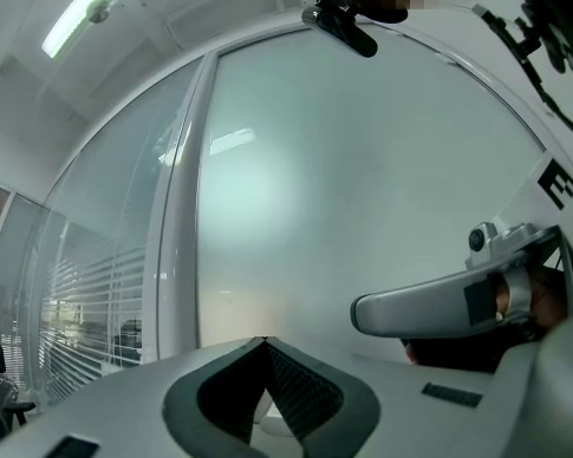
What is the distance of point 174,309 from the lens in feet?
0.61

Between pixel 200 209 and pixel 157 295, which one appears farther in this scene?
pixel 200 209

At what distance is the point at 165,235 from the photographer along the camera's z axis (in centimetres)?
23.3

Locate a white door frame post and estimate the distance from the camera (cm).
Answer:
(180, 210), 25.6 cm

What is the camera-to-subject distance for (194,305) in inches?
8.54

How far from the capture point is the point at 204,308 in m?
0.24

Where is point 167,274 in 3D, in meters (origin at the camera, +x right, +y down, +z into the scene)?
(-0.163, 0.060, 0.206)

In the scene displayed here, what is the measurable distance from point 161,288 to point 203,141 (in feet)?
1.15

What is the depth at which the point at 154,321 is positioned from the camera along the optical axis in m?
0.18

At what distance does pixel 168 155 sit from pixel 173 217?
0.573 feet

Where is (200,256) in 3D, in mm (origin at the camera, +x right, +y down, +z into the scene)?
(-147, 46, 280)

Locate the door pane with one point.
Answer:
(358, 188)

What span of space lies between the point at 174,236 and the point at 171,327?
0.13 meters

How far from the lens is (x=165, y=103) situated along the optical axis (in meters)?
0.51

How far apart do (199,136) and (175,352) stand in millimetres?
430

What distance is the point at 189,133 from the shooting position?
13.68 inches

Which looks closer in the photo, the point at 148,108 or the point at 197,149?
the point at 197,149

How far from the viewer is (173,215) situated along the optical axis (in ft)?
0.81
